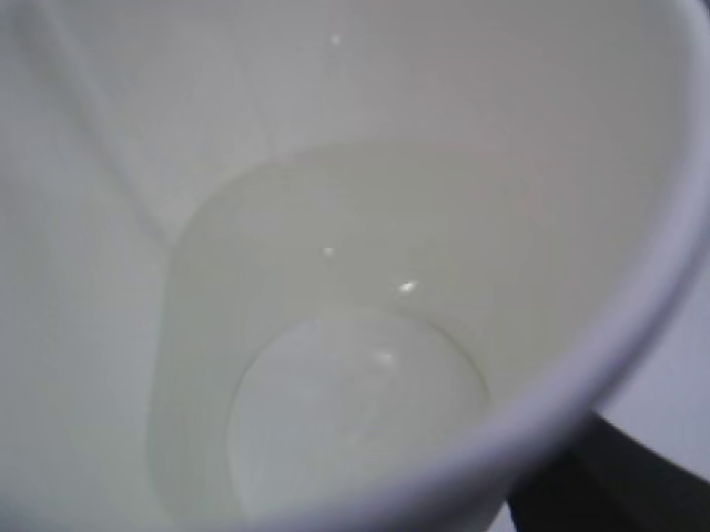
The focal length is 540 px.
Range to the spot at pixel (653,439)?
Approx. 10.5 in.
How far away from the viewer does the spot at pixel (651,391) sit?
Approx. 11.1 in.
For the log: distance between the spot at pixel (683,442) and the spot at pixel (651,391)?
Approx. 1.1 in.
